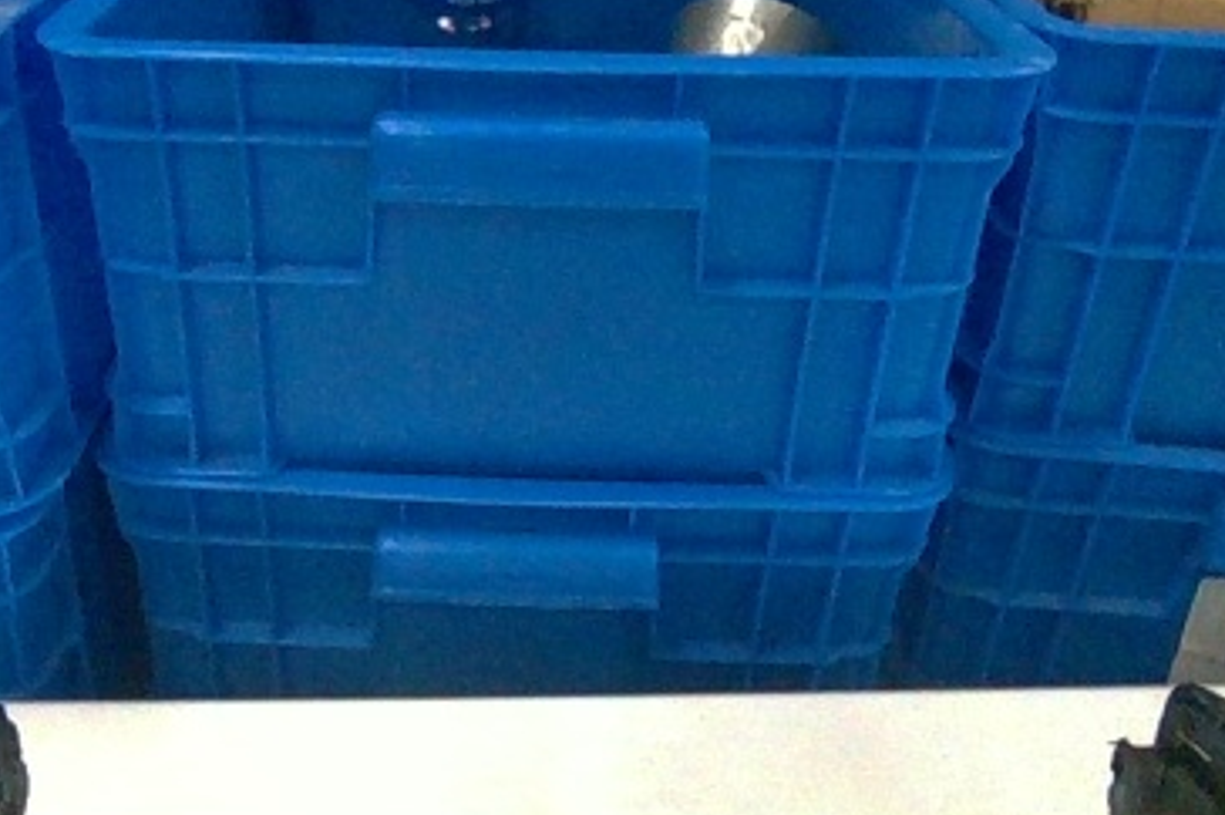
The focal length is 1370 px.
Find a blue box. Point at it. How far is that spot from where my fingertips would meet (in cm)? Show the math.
Where the fingertips would meet: at (592, 723), depth ≈ 10.0 cm
Blue box: at (593, 254), depth ≈ 44.4 cm
Ahead = object depth - fingertip depth = 44.4 - 10.0 = 34.4 cm
Right of the fingertips ≈ 3.0 cm
Down from the fingertips ≈ -7.5 cm
Total distance = sqrt(ahead^2 + right^2 + down^2) = sqrt(34.4^2 + 3.0^2 + (-7.5)^2) = 35.3 cm
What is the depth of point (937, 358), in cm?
47.0
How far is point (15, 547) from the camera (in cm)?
47.0
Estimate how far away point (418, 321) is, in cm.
46.1
